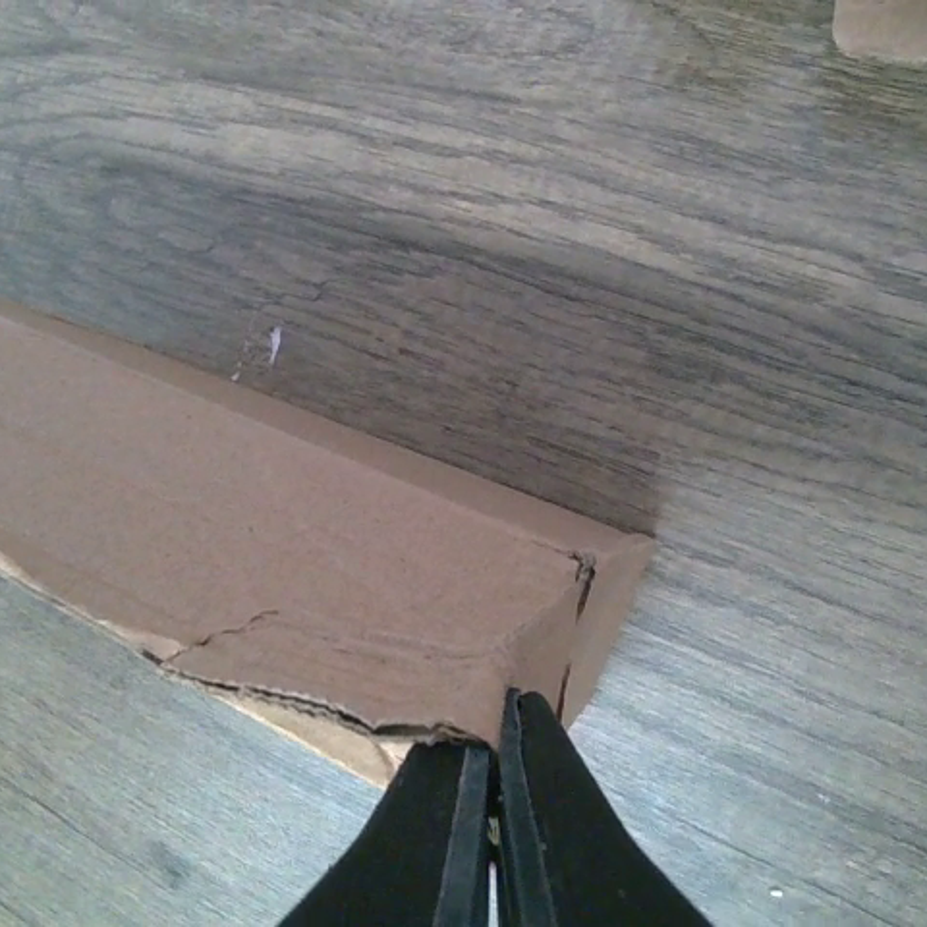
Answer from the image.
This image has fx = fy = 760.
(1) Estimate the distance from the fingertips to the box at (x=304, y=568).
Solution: approx. 37 mm
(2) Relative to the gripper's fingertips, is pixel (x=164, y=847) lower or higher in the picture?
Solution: lower
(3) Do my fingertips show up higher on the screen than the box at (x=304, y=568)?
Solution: no
